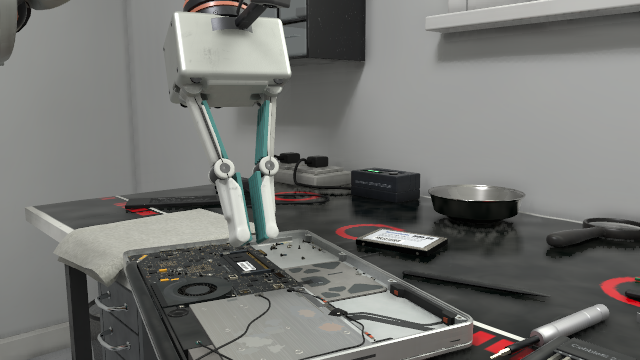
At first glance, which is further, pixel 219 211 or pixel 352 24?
pixel 352 24

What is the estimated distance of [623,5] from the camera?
0.71 m

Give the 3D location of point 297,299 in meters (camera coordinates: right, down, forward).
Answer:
(-0.019, 0.103, 0.460)

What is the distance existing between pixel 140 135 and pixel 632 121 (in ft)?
5.74

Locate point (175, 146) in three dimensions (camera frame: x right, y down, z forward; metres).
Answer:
(-0.506, -0.117, 1.870)

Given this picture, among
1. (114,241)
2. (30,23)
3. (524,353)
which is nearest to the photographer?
(524,353)

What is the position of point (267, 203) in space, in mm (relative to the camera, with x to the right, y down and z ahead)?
(-43, 19, 442)

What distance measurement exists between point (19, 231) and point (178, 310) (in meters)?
1.75

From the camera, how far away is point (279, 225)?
0.81 meters

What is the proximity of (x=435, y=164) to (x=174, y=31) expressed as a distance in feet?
2.31

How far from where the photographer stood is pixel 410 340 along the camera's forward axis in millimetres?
382

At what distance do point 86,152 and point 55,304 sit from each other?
0.58m

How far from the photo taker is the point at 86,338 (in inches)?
39.35

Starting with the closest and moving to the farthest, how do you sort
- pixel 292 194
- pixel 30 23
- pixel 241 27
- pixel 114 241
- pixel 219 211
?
pixel 241 27, pixel 114 241, pixel 219 211, pixel 292 194, pixel 30 23

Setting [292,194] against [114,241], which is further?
[292,194]

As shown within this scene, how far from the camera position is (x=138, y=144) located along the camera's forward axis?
6.919 ft

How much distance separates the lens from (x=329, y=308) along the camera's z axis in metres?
0.44

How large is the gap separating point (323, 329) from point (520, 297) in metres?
0.23

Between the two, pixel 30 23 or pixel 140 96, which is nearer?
pixel 30 23

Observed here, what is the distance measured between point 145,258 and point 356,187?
1.763 feet

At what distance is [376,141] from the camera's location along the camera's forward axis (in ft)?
3.78

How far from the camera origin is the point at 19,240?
1904mm

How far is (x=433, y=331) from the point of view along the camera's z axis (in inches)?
15.39
